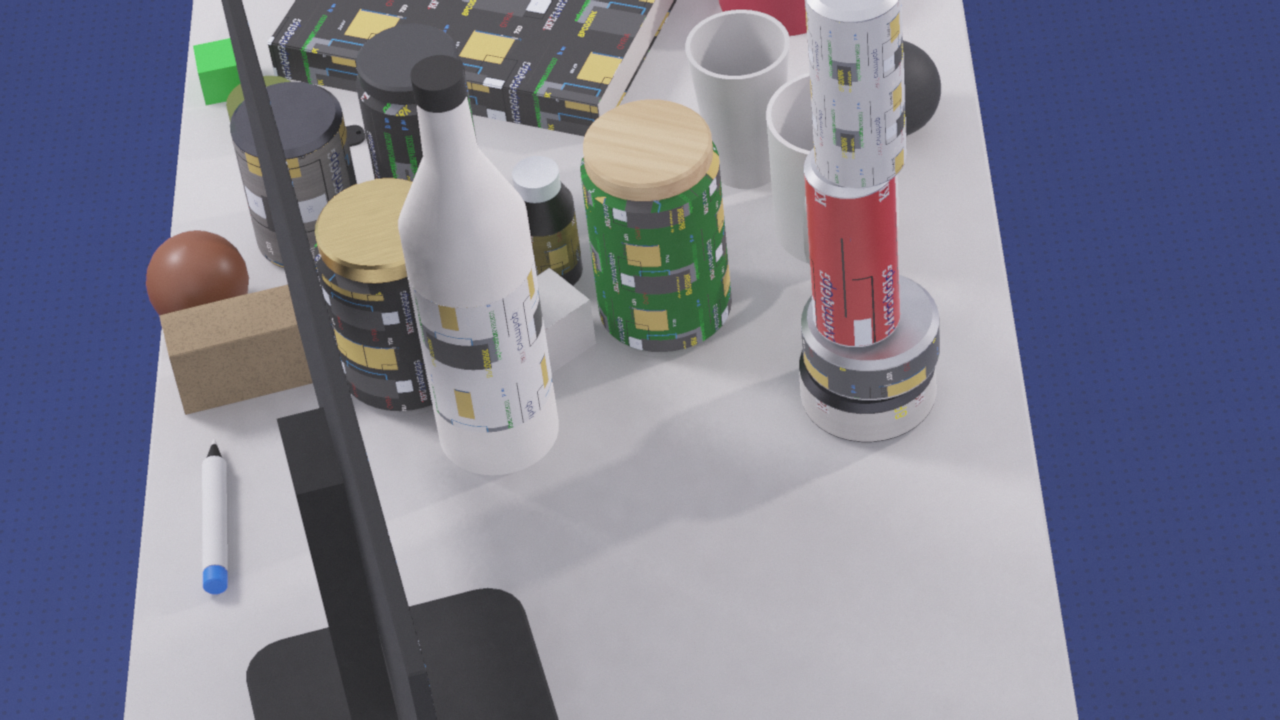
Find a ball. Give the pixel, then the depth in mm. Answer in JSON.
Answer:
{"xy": [195, 272], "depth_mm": 2029}

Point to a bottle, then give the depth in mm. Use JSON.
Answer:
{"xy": [549, 217], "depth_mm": 2027}

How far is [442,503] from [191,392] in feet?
0.609

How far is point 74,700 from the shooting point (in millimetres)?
2922

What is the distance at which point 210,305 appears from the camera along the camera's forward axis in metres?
2.014

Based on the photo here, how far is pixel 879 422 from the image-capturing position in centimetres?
194.3

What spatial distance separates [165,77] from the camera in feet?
11.534

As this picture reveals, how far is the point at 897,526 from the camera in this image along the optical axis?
75.30 inches

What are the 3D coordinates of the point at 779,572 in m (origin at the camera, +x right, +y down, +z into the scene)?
(0.084, 0.128, 1.896)

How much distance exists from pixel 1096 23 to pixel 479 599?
5.722 feet

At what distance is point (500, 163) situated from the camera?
7.099 ft

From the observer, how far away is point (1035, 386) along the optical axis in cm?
308.9

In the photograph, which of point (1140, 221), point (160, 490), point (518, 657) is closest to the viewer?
point (518, 657)

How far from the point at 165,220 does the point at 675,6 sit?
1.221 m

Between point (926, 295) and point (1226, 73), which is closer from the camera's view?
point (926, 295)

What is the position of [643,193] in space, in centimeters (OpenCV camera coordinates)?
(0.2, -10.1, 192.3)

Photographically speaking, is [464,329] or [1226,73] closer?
[464,329]

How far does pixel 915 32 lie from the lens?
222.0cm

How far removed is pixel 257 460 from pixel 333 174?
19.9 cm
